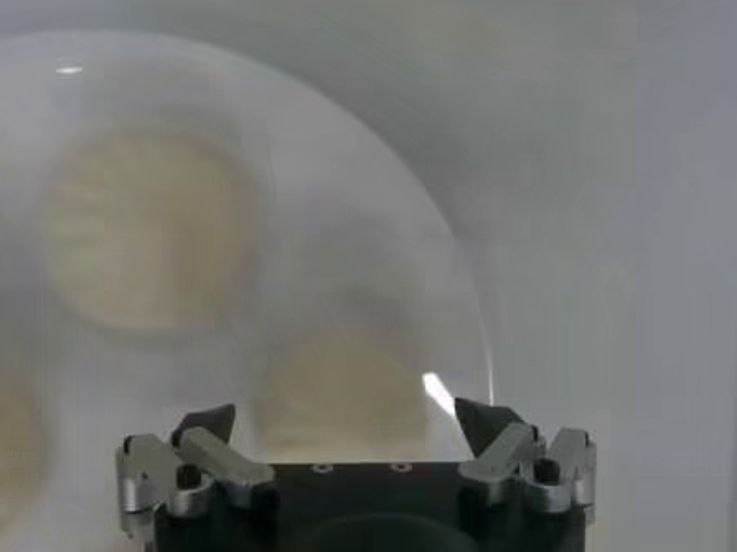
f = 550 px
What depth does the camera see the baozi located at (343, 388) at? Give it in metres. 0.251m
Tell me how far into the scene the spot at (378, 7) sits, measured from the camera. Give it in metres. 0.269m
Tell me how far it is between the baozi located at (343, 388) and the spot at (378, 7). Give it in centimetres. 18.5cm
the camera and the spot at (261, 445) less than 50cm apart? Yes
